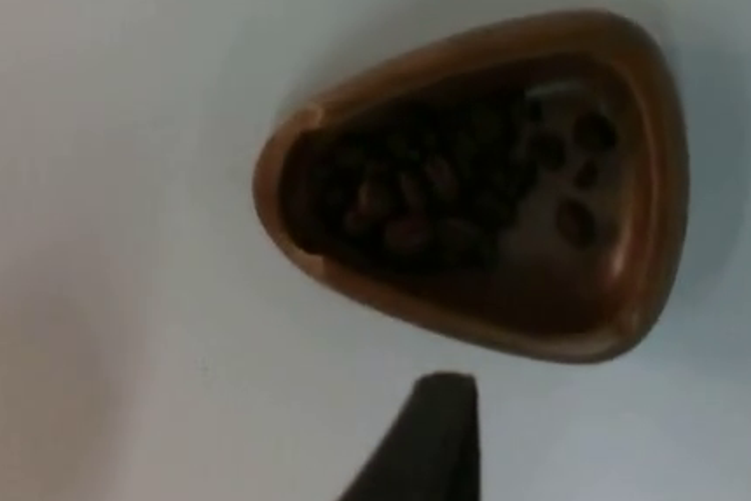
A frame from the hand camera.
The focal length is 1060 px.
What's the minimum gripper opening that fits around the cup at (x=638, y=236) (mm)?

68 mm.

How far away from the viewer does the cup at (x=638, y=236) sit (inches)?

9.1 in.

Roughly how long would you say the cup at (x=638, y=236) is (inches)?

3.8 in.

